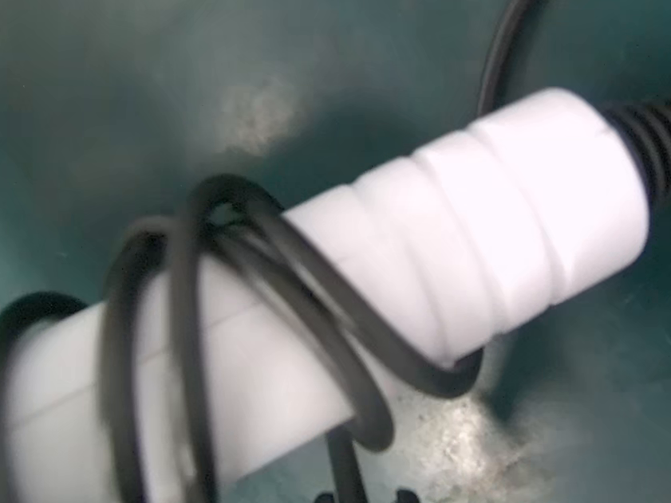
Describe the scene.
A white, roughly cylindrical object with grooves near one end lies diagonally across a dark green surface. A dark cord loops around it several times. The picture is blurry, and light reflects off the surface in places.
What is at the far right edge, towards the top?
It's a black, ribbed part attached to the end of the white object.
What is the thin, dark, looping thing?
A cord or cable
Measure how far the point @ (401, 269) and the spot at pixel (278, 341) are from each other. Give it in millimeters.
21 millimeters.
